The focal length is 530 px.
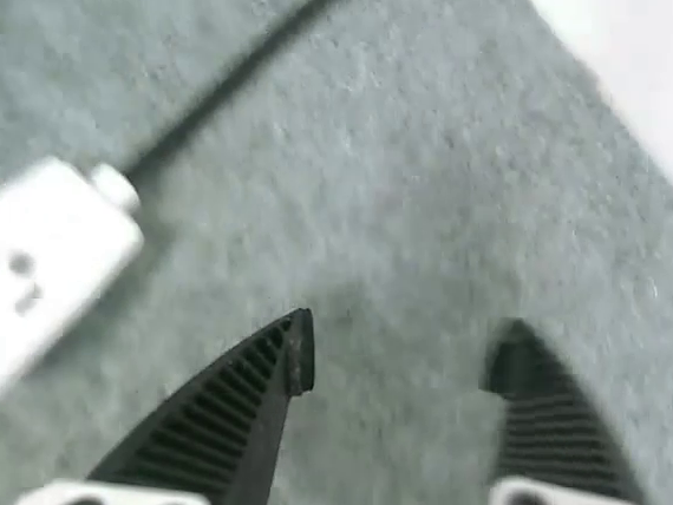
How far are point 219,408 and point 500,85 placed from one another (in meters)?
0.163

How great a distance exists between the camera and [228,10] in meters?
0.163

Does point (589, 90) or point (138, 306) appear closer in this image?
point (138, 306)

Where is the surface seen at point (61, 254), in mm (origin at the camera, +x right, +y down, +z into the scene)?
(-64, 0, 127)

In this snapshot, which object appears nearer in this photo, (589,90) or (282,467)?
(282,467)

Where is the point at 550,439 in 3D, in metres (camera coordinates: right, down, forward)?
(0.037, 0.032, 0.090)

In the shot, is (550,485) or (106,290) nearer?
(550,485)

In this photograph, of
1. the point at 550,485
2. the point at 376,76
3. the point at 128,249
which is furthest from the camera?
the point at 376,76

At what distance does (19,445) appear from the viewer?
13.7 cm

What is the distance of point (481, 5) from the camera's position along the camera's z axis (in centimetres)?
20.1

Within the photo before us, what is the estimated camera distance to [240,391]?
0.102m

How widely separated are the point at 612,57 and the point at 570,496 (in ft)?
0.669

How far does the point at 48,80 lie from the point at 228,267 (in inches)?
2.70

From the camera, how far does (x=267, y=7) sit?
0.168m

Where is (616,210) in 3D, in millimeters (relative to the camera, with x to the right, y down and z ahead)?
(118, -18, 220)

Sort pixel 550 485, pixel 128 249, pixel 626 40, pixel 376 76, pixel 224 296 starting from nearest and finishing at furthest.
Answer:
pixel 550 485
pixel 128 249
pixel 224 296
pixel 376 76
pixel 626 40

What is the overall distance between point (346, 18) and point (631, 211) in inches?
5.66

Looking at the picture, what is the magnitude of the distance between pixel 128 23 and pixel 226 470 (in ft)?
0.418

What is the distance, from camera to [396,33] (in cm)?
18.6

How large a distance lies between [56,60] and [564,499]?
0.508 ft

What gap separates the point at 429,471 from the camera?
0.581 ft

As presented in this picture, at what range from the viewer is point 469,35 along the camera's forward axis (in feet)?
0.649

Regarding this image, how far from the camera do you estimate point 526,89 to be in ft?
0.674
